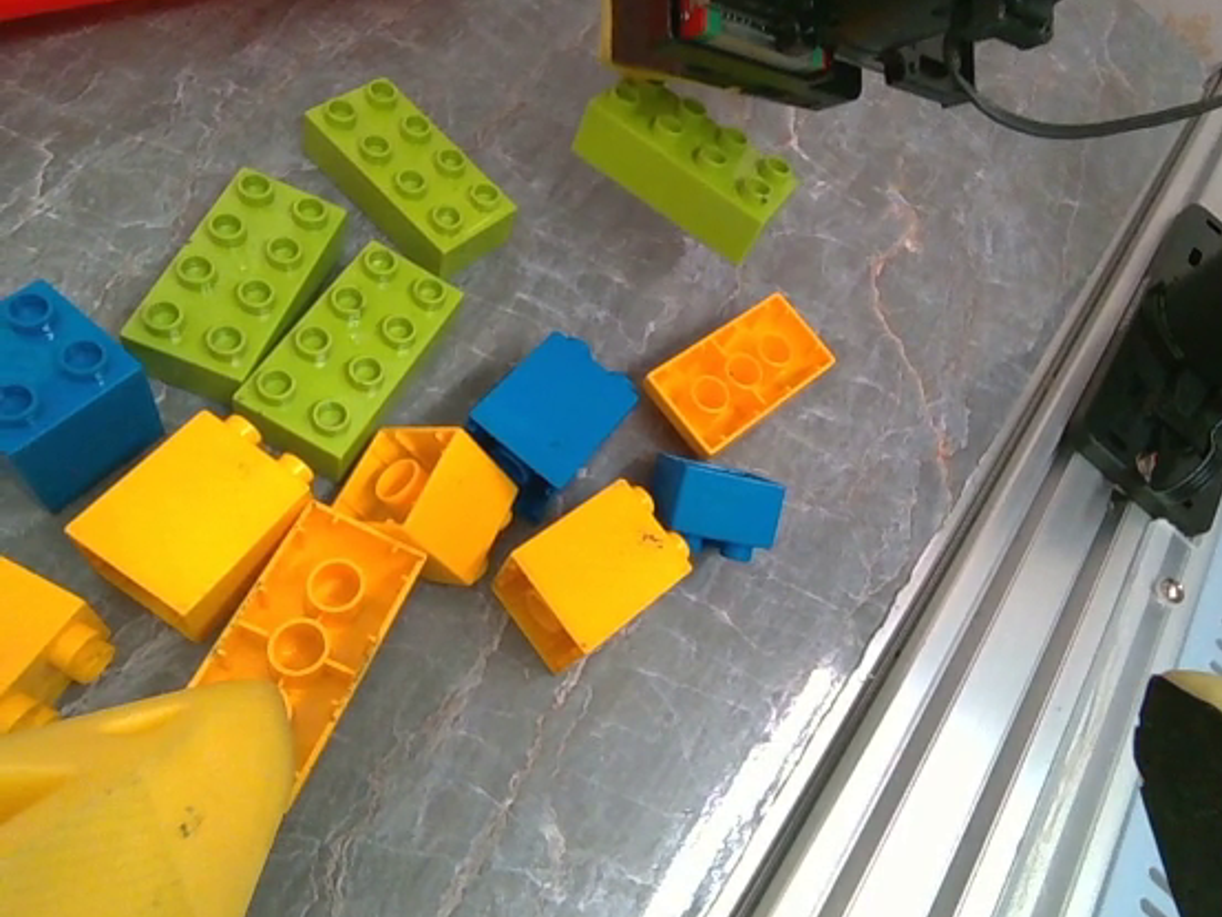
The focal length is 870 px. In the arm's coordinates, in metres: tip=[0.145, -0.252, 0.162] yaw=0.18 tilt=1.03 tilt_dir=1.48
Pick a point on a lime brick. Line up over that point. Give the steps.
Lime brick: at (686, 162)
Spot straight below the gripper: (470, 818)
Offset right in the image ≈ 0.030 m
Offset up in the image ≈ 0.172 m
Image right, in the arm's axes = (cos(yaw), sin(yaw)) = (cos(0.18), sin(0.18)) = (0.984, 0.179)
Image up, in the arm's axes = (-sin(yaw), cos(yaw)) = (-0.179, 0.984)
Move = offset right × image right + offset up × image up = 0.030 × (0.984, 0.179) + 0.172 × (-0.179, 0.984) = (-0.001, 0.175) m
New position = tip + move = (0.145, -0.252) + (-0.001, 0.175) = (0.144, -0.077) m
Distance to move = √((-0.001)² + 0.175²) = 0.175 m
Lined up already (within 0.02 m)? 0.175 ≥ 0.02, so no
